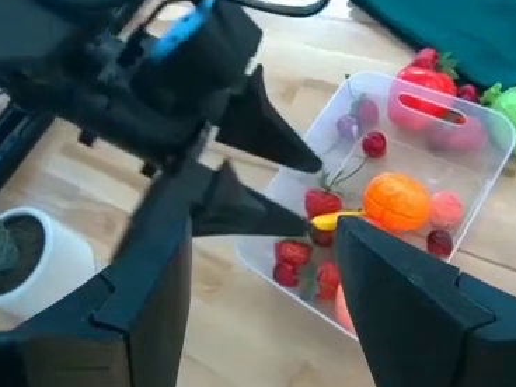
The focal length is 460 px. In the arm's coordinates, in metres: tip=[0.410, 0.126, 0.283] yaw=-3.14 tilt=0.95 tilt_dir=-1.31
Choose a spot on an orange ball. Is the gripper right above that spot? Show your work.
Orange ball: pixel (397, 198)
Where the gripper would land: (380, 372)
Error right in the image ≈ 0.035 m
Error up in the image ≈ 0.119 m
Image right, in the arm's axes = (cos(yaw), sin(yaw)) = (cos(-3.14), sin(-3.14)) = (-1.000, -0.002)
Image up, in the arm's axes = (-sin(yaw), cos(yaw)) = (0.002, -1.000)
Move = error right * image right + error up * image up = 0.035 * (-1.000, -0.002) + 0.119 * (0.002, -1.000) = (-0.035, -0.119) m
Goal = tip + move = (0.410, 0.126) + (-0.035, -0.119) = (0.375, 0.007) m
Distance to move = sqrt((-0.035)^2 + (-0.119)^2) = 0.124 m
Lined up (within 0.02 m)? 0.124 >= 0.02, so no
